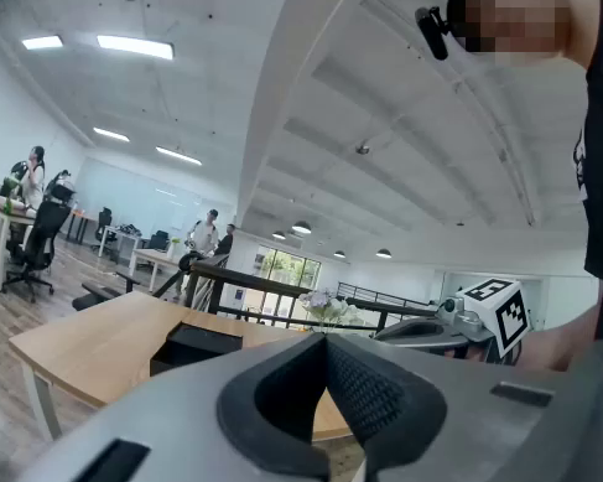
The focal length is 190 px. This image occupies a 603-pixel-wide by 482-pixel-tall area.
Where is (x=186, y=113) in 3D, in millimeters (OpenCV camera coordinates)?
(-2735, -2912, 3551)

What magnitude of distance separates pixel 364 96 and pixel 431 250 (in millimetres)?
5062

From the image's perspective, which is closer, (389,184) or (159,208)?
(389,184)

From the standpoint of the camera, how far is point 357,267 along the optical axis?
6.814 meters

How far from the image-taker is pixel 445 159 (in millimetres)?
2705

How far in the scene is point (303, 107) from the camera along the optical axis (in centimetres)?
285.8

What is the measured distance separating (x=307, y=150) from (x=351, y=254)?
4391mm

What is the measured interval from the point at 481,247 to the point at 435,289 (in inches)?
82.16

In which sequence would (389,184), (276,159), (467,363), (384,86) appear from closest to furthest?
(467,363) < (384,86) < (389,184) < (276,159)

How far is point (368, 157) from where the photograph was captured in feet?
11.908

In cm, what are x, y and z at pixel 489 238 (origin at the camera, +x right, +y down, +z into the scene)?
(529.6, -7.4, 376.6)

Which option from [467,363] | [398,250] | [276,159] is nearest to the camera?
[467,363]

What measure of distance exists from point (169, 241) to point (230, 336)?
5.158m

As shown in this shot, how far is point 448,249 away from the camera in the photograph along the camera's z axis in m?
4.728

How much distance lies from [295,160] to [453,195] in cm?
392.6

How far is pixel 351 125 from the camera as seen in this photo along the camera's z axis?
2.937m

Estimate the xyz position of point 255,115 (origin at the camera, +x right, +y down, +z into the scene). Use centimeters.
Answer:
(-38.5, -99.1, 132.6)

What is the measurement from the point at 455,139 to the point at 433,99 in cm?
84.7

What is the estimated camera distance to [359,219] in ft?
20.402

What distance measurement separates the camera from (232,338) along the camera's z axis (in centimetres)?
65.0

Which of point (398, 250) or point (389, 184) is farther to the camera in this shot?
point (398, 250)

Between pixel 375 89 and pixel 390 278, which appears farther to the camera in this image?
pixel 390 278

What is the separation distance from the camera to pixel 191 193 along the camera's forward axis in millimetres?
5061
